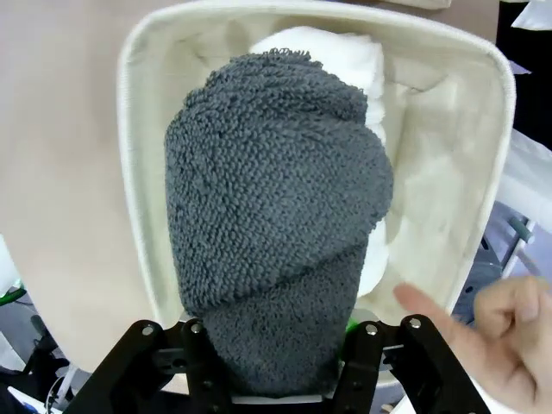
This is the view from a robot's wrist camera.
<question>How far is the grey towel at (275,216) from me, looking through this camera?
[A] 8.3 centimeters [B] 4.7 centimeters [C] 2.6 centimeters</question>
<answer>A</answer>
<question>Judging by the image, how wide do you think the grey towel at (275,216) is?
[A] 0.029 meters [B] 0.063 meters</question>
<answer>B</answer>
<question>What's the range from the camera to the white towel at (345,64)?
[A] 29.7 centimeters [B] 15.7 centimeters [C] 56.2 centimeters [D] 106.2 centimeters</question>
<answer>B</answer>
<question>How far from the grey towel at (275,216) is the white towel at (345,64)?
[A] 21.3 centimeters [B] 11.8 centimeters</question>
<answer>B</answer>
